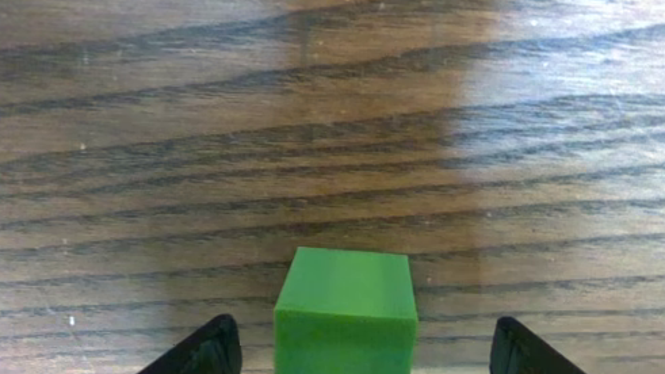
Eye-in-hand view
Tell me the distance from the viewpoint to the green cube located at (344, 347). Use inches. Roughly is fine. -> 3 inches
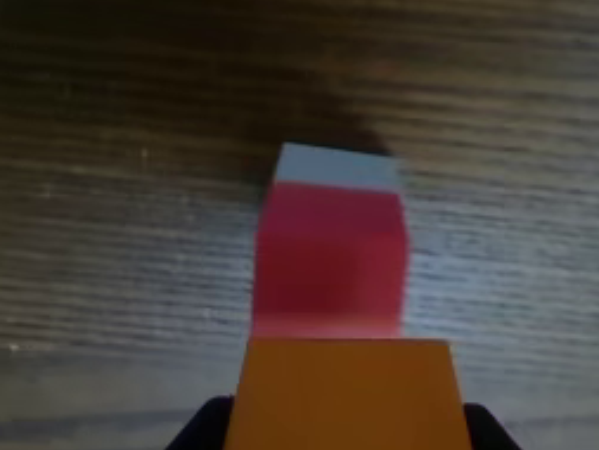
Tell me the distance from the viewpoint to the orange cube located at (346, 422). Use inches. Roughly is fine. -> 3 inches
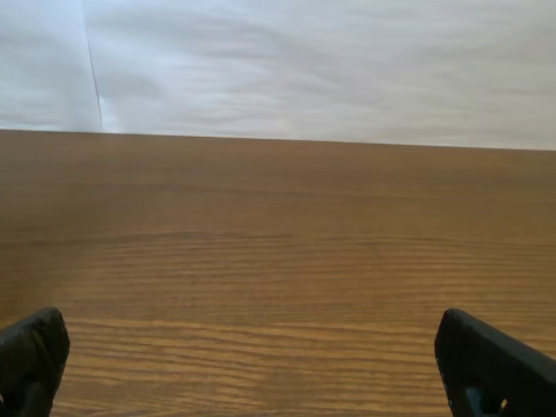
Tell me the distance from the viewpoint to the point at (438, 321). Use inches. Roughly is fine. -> 13 inches
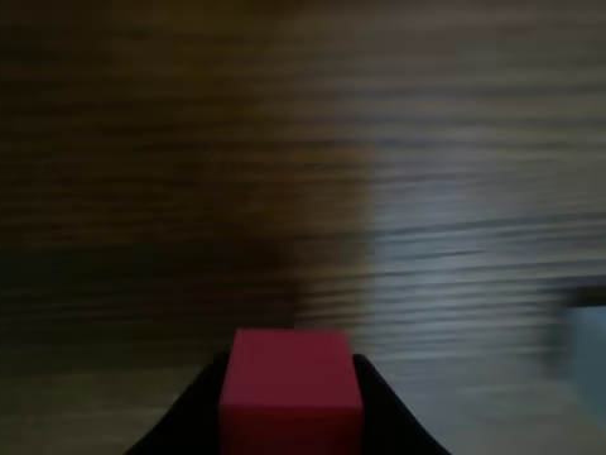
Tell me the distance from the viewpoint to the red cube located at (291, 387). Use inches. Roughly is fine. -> 3 inches
